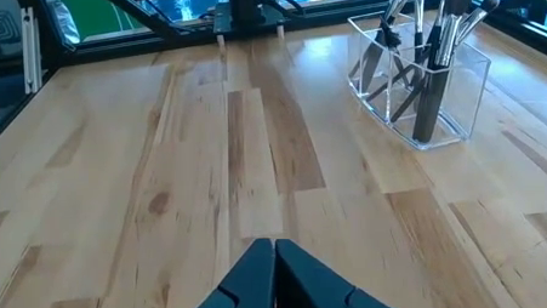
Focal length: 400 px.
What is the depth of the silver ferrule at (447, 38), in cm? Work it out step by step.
Real size ≈ 4.5 cm
Edge pixels: (441, 66), (453, 15)
Size in the image = √((453 − 441)² + (66 − 15)²) = 52 px
Depth = focal length × real size ÷ size in the image = 400 × 4.5 ÷ 52 = 34.6 cm
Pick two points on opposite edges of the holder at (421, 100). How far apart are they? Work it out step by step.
Real size ≈ 16.7 cm
Edge pixels: (348, 68), (478, 102)
Size in the image = √((478 − 348)² + (102 − 68)²) = 134 px
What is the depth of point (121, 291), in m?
0.28
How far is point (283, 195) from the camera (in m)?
0.34
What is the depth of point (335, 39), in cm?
63.0
